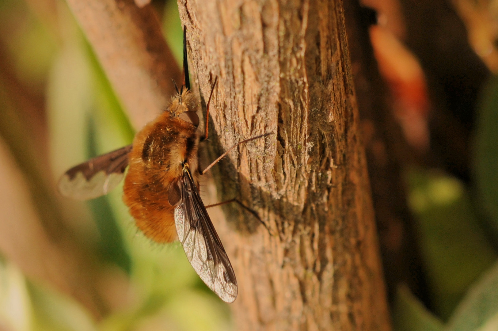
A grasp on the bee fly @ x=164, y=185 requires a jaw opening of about 1.5 cm.
